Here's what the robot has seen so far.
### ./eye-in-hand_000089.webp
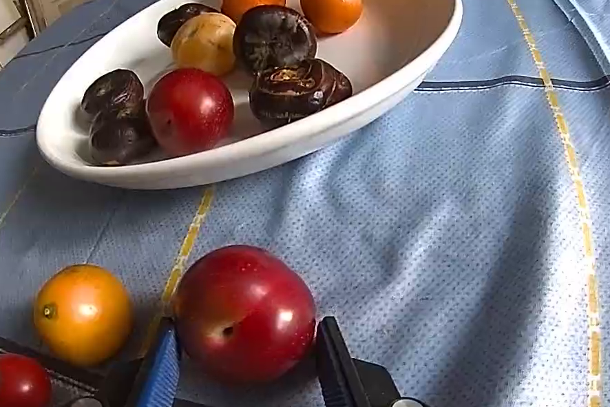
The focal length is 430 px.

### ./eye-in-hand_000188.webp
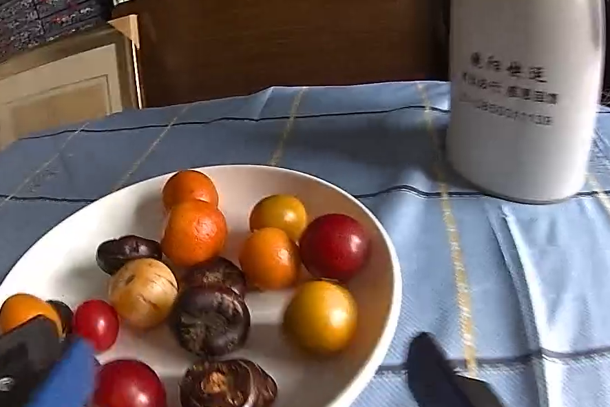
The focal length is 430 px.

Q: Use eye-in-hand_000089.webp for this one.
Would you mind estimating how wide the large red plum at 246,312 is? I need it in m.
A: 0.041m
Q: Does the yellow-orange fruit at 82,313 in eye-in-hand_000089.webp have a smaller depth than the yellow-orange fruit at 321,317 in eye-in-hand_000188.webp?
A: yes
